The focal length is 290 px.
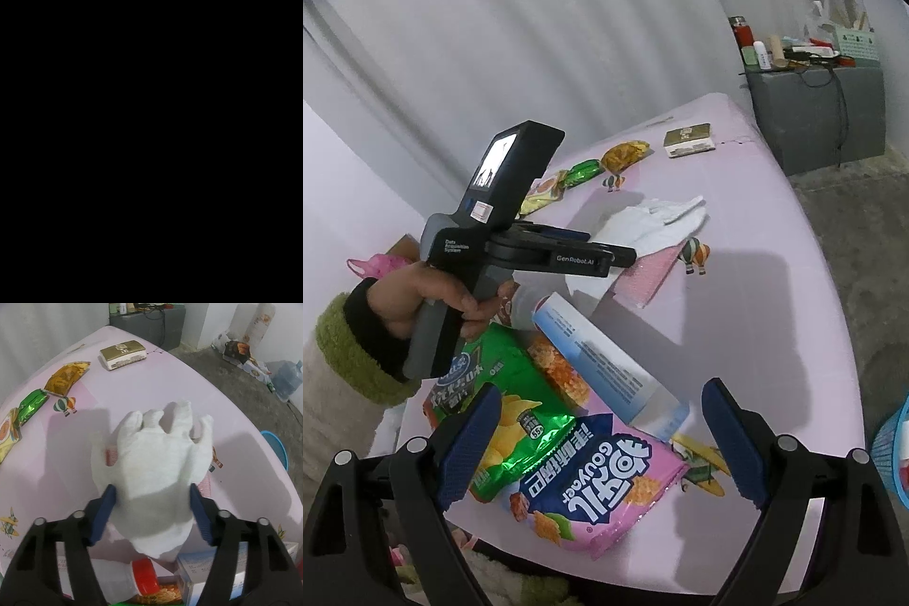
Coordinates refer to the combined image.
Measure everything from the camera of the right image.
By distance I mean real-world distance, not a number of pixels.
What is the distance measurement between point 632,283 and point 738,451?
216 millimetres

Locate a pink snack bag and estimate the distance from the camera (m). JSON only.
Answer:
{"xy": [597, 494], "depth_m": 0.185}

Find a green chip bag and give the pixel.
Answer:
(508, 400)

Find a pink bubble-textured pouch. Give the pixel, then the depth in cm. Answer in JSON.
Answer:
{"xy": [650, 272], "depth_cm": 27.3}

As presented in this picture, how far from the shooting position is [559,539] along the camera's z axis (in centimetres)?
17.2

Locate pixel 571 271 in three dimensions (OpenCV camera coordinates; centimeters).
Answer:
(-2.4, -2.2, 19.8)

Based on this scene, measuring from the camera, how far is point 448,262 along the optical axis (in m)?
0.163

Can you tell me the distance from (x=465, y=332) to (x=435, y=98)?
3.842 ft

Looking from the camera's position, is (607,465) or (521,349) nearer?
(607,465)

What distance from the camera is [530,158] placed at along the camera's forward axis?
0.571ft

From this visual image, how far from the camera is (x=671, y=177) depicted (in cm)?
37.6

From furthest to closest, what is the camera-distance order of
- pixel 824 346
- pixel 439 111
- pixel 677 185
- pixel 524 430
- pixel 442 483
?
pixel 439 111, pixel 677 185, pixel 524 430, pixel 824 346, pixel 442 483

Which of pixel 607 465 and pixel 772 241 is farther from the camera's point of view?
pixel 772 241

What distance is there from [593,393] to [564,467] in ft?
0.228

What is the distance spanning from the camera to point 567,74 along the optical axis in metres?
0.780

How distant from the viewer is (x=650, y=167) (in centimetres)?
41.4

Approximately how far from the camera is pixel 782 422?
16.8 centimetres

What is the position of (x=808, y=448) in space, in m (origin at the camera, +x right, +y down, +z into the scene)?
(0.142, 0.099, 0.147)

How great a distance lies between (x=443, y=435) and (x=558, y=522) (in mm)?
167

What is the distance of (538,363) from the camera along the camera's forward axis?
0.284 m
